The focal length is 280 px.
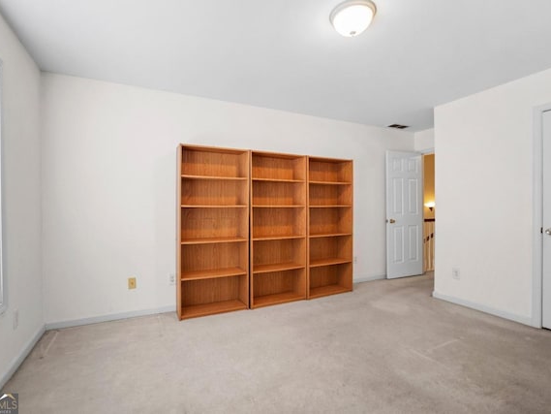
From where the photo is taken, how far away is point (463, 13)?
1917 millimetres

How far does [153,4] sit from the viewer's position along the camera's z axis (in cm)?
177

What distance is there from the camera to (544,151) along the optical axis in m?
2.75

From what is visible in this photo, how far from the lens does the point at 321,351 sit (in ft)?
7.40

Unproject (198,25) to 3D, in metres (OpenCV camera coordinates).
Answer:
(-0.56, -1.31, 2.00)

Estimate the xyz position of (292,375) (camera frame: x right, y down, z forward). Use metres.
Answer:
(0.12, 1.17, 1.93)

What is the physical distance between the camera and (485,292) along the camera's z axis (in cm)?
318

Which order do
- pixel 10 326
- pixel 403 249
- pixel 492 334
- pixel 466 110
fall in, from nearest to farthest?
pixel 10 326 < pixel 492 334 < pixel 466 110 < pixel 403 249

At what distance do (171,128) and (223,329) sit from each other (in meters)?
2.20

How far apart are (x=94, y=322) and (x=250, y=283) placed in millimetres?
1607

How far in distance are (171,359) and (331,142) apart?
11.1 ft

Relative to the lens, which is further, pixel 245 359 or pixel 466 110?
pixel 466 110

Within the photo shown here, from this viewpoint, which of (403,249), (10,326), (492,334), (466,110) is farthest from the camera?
(403,249)

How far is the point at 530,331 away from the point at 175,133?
4.07 meters

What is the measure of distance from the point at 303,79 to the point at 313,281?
2588mm

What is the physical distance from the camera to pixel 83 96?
271 centimetres

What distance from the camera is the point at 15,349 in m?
1.94

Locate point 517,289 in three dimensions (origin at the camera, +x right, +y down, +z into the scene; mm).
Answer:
(2472, 843, 2935)

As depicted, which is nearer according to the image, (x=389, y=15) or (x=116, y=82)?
(x=389, y=15)

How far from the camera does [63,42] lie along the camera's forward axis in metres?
2.14

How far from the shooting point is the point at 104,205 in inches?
109

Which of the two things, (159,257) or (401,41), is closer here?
(401,41)

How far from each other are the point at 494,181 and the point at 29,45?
458 centimetres
